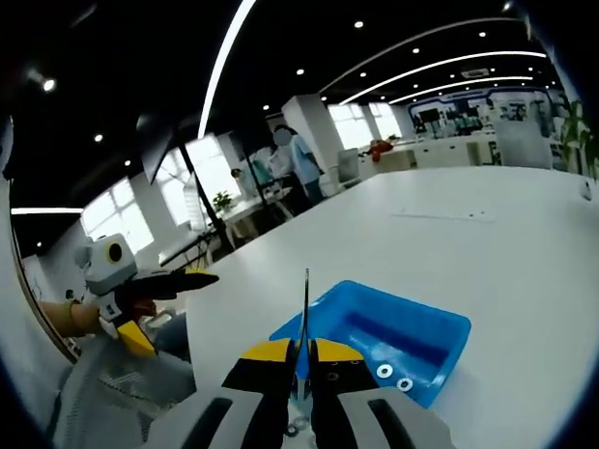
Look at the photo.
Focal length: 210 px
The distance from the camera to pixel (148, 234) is 326.3cm.
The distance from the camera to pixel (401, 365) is 14.6cm.
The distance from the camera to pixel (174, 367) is 20.8cm.
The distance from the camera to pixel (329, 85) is 354.6cm.
